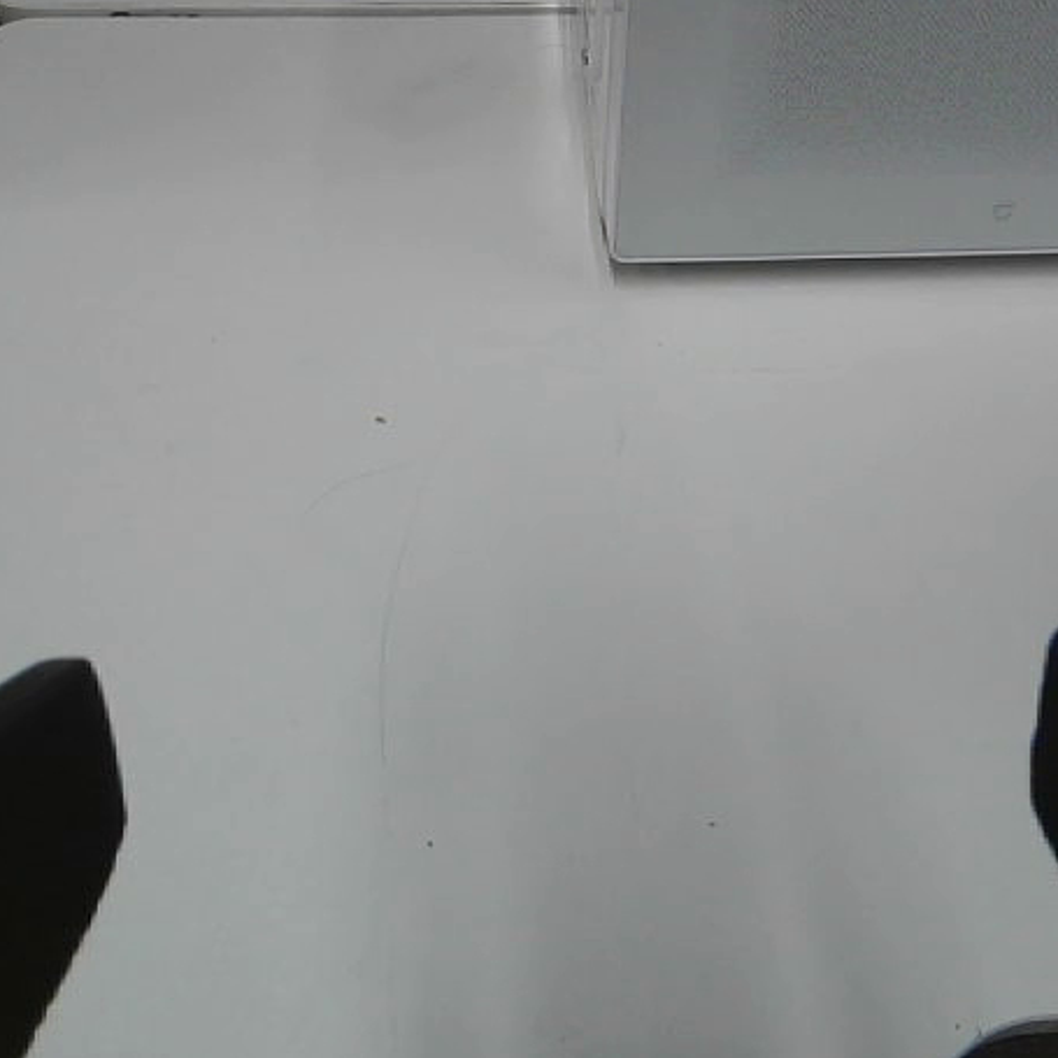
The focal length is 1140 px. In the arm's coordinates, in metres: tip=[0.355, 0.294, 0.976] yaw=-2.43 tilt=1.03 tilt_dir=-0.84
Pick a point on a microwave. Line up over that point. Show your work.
Microwave: pixel (787, 105)
Where the gripper would land: below the image
Offset right in the image: about 0.085 m
Offset up in the image: about 0.354 m
Image right, in the arm's axes = (cos(yaw), sin(yaw)) = (cos(-2.43), sin(-2.43)) = (-0.757, -0.653)
Image up, in the arm's axes = (-sin(yaw), cos(yaw)) = (0.653, -0.757)
Move = offset right * image right + offset up * image up = 0.085 * (-0.757, -0.653) + 0.354 * (0.653, -0.757) = (0.167, -0.323) m
Goal = tip + move = (0.355, 0.294) + (0.167, -0.323) = (0.522, -0.029) m
Distance to move = sqrt(0.167^2 + (-0.323)^2) = 0.364 m
Lined up before moving (within 0.02 m)? 0.364 >= 0.02, so no
